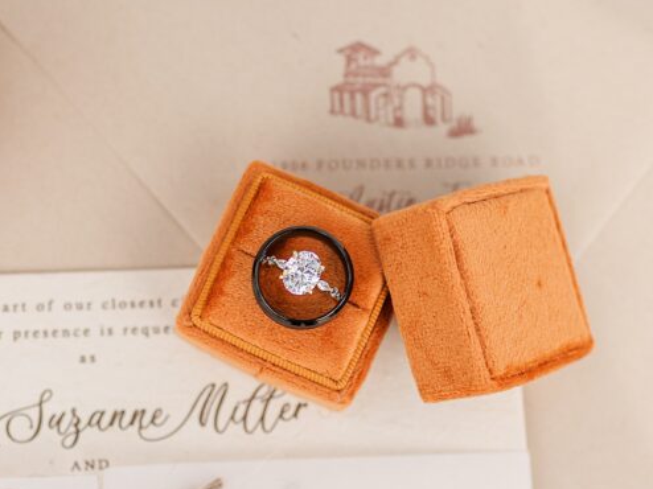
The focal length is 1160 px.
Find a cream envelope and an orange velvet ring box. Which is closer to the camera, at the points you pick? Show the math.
Cream envelope: at (436, 116), depth ≈ 24.4 cm
Orange velvet ring box: at (409, 259), depth ≈ 21.6 cm
Compare the depths: 21.6 < 24.4
Closer: orange velvet ring box
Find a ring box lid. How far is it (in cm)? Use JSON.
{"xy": [481, 287], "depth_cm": 21.4}
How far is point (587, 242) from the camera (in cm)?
24.2
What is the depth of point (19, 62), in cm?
23.9
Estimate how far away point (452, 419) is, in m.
0.235
